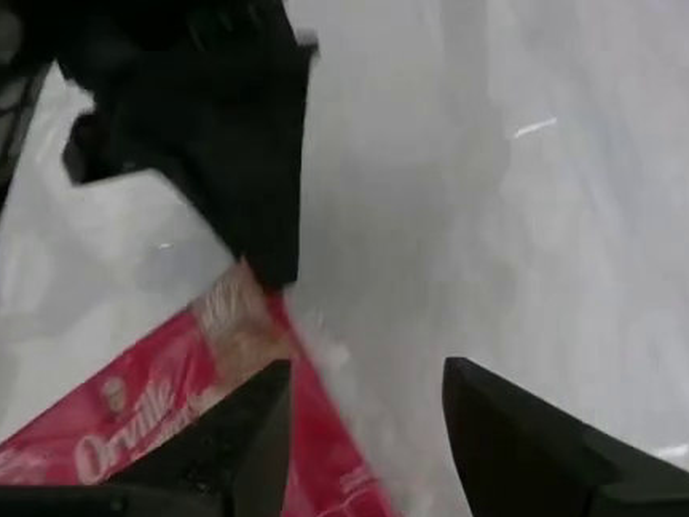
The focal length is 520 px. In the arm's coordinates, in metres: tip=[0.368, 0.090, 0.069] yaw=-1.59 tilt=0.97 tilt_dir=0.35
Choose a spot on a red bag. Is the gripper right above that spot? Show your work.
Red bag: at (70, 430)
Going straight down, the gripper lands at: (455, 445)
Gap right in the picture ~ -0.146 m
Gap up in the picture ~ 0.015 m
Picture right, in the arm's axes = (cos(yaw), sin(yaw)) = (cos(-1.59), sin(-1.59)) = (-0.019, -1.000)
Picture up, in the arm's axes = (-sin(yaw), cos(yaw)) = (1.000, -0.019)
Move = gap right * picture right + gap up * picture up = -0.146 * (-0.019, -1.000) + 0.015 * (1.000, -0.019) = (0.018, 0.146) m
Target = tip + move = (0.368, 0.090) + (0.018, 0.146) = (0.386, 0.236) m
Distance to move = sqrt(0.018**2 + 0.146**2) = 0.147 m
Lined up (within 0.02 m)? 0.147 >= 0.02, so no
